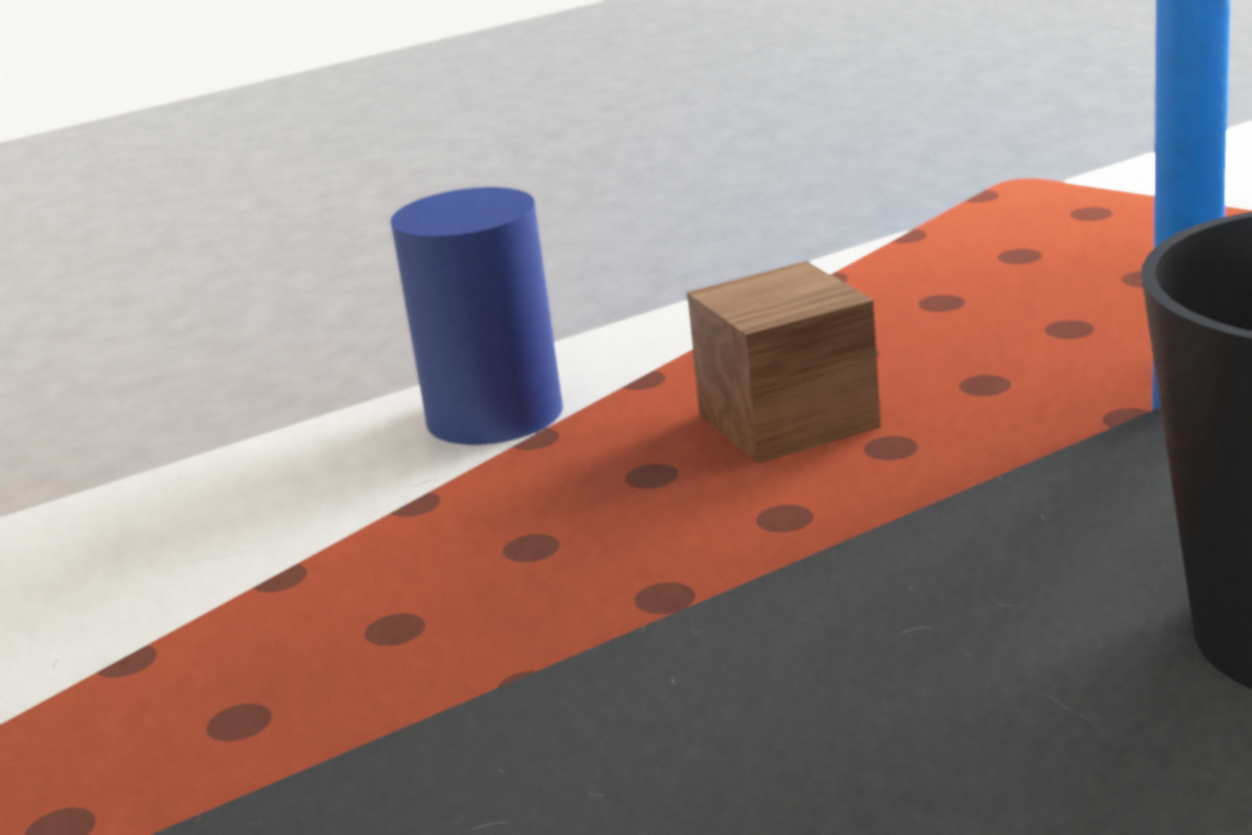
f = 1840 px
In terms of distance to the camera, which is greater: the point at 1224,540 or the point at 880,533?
point at 880,533
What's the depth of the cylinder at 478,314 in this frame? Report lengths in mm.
571
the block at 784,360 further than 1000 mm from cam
no
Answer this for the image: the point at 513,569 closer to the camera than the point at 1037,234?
yes
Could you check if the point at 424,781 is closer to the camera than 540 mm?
yes
